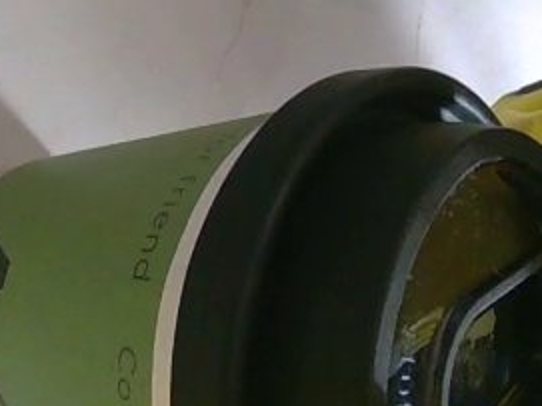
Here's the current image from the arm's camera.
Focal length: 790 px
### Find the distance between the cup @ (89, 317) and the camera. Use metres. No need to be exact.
Seen from the camera, the cup @ (89, 317) lies at a depth of 0.11 metres.

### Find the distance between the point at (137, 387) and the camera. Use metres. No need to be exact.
Seen from the camera, the point at (137, 387) lies at a depth of 0.10 metres.

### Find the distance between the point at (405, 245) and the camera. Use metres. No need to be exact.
Seen from the camera, the point at (405, 245) lies at a depth of 0.09 metres.

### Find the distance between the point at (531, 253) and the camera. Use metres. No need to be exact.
Seen from the camera, the point at (531, 253) lies at a depth of 0.13 metres.

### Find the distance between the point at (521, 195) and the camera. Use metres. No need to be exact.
Seen from the camera, the point at (521, 195) lies at a depth of 0.12 metres.

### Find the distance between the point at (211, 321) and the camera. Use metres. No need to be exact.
Seen from the camera, the point at (211, 321) lies at a depth of 0.09 metres.

